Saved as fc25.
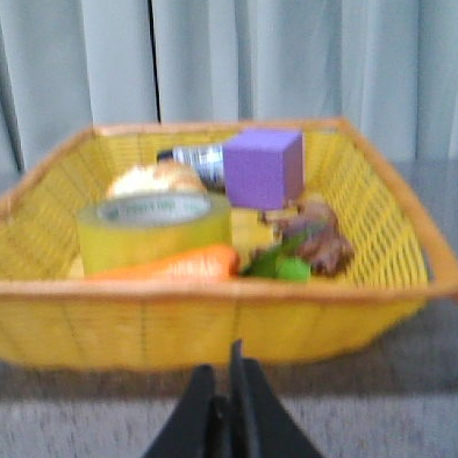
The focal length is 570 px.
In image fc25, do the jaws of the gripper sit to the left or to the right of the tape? right
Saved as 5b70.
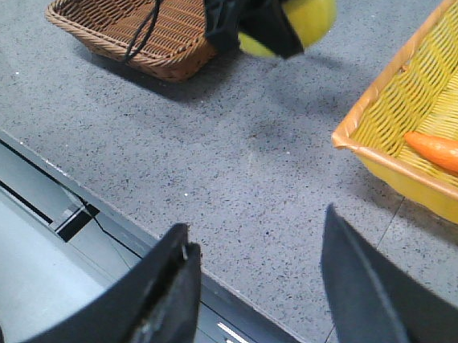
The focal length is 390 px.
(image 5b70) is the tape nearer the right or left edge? right
